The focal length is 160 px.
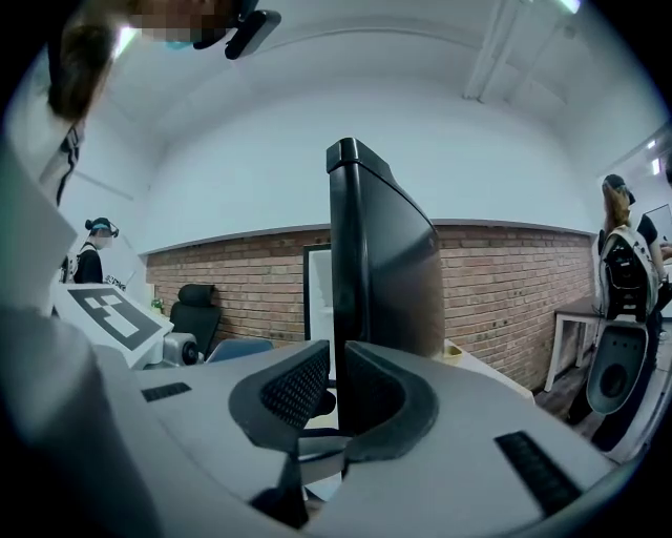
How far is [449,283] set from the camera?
0.821 m

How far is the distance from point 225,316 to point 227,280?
0.275 m

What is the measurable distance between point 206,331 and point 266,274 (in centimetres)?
56.3

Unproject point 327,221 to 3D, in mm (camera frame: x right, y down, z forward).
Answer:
(-54, -233, 848)

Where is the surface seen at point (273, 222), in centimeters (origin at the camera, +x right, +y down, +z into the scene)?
(-37.6, -24.7, 89.1)

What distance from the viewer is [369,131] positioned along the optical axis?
0.892 m

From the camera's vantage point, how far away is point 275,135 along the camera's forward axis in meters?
0.983

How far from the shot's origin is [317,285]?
56.1 centimetres

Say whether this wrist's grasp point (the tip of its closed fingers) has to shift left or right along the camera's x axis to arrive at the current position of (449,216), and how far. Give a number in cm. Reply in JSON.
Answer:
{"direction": "right", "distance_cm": 64.1}

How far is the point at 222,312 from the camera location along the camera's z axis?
39.92 inches

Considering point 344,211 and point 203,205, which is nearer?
point 344,211

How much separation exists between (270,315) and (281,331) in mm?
127

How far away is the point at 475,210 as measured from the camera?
2.445ft

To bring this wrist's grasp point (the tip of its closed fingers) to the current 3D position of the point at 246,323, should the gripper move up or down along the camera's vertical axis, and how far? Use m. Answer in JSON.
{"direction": "down", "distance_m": 0.357}

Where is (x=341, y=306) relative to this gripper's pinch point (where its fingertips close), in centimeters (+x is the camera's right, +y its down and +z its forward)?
(1.1, -2.2, 0.8)

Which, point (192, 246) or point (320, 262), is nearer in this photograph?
point (320, 262)

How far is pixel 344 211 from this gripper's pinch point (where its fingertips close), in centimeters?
9.7

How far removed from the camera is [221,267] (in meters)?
1.068

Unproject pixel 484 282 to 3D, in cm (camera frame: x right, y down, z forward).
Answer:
(93.0, 11.6, 78.6)

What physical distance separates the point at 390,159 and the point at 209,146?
1674 mm

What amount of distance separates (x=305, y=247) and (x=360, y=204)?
0.424 metres

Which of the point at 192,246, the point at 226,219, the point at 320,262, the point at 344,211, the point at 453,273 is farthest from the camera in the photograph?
the point at 192,246

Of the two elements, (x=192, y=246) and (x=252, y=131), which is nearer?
(x=252, y=131)

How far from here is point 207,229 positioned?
96.6 cm

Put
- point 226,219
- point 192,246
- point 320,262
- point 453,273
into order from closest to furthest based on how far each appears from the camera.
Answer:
point 320,262, point 453,273, point 226,219, point 192,246

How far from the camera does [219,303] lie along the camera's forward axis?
3.370 feet

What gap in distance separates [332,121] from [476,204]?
44.51 inches
